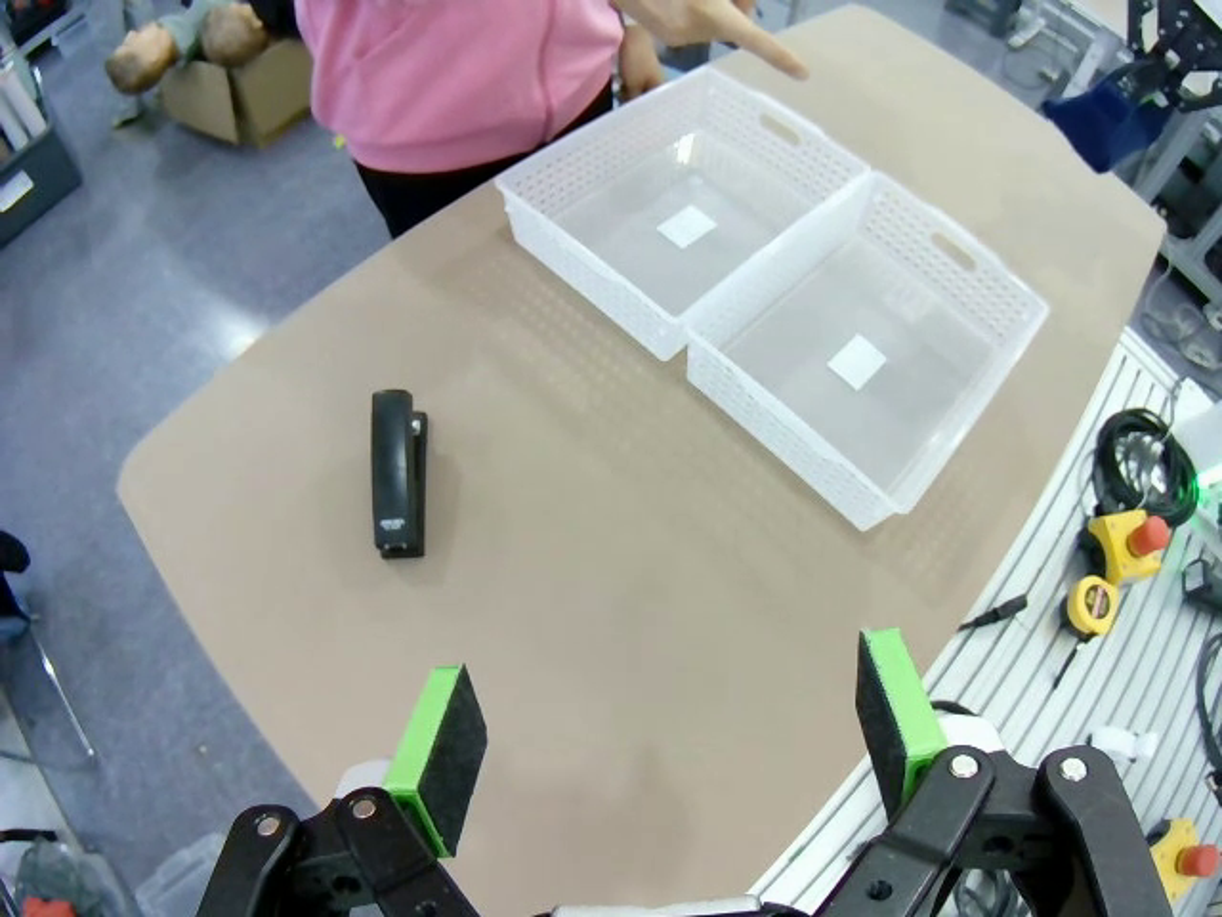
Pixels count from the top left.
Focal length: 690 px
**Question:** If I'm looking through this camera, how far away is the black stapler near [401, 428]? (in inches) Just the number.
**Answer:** 18.9

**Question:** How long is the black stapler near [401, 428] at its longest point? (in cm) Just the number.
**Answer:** 11.9

